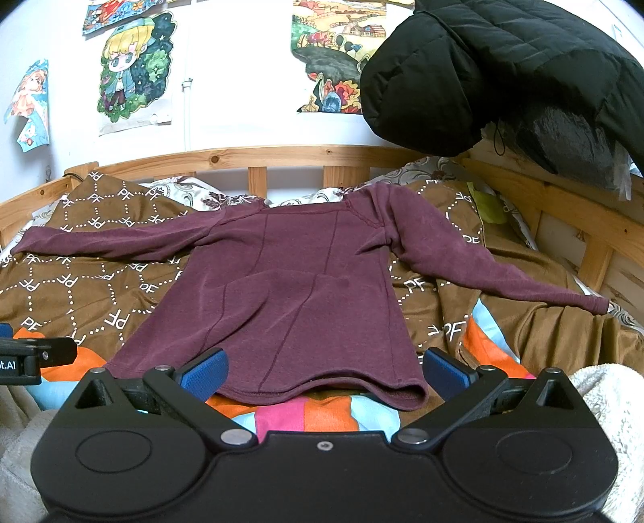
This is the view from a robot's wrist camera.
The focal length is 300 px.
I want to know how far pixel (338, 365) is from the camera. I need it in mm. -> Estimated at 284 mm.
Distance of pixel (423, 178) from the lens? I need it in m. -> 0.613 m, roughly.
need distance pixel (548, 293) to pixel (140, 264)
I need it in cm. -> Looks like 64.8 cm.
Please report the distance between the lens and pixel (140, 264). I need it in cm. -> Approximately 47.5 cm.
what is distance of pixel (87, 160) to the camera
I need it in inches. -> Depth: 25.9 in.
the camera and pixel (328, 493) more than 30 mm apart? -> yes
